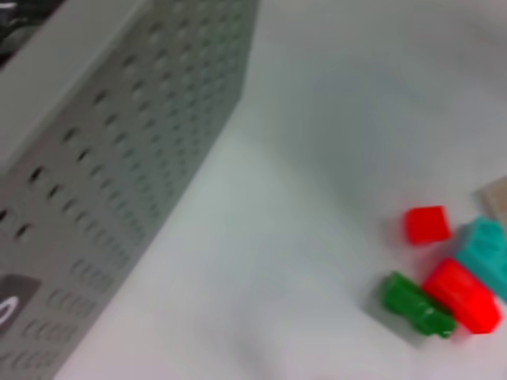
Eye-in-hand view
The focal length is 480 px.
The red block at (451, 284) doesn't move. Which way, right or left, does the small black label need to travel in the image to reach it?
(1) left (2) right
(2)
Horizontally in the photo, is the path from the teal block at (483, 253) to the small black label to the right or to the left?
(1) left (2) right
(1)
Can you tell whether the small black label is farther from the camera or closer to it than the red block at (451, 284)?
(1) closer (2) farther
(1)
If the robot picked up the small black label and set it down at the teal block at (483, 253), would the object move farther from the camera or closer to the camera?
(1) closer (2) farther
(2)
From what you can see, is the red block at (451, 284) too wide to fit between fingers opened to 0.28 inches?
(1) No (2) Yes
(2)
